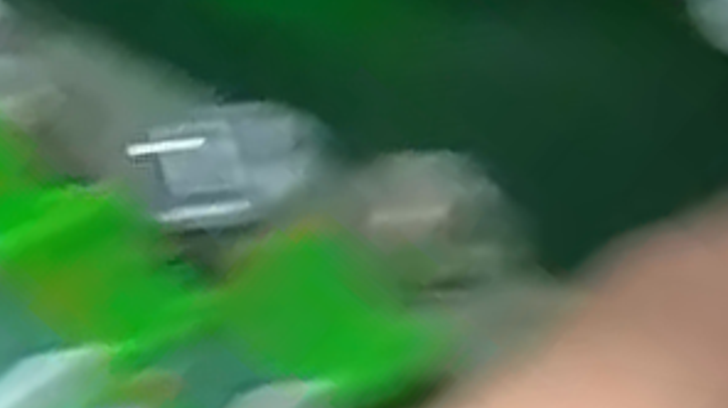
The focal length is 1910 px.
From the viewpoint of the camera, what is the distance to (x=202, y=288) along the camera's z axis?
1.575ft

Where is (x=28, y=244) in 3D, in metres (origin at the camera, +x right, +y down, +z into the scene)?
(-0.086, 0.010, 0.488)

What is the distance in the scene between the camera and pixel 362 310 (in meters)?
0.479

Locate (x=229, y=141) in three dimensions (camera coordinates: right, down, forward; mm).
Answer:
(-36, -17, 509)

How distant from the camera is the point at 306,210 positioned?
1.638ft

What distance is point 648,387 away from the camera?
1.236 ft

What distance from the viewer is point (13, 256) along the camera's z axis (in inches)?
19.09

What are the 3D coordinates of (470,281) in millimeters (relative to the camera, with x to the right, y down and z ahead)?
(28, 20, 500)

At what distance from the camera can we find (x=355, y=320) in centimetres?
47.6

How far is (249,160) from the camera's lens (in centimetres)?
50.7

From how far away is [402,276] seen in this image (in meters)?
0.491

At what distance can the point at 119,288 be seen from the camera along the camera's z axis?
0.476 meters
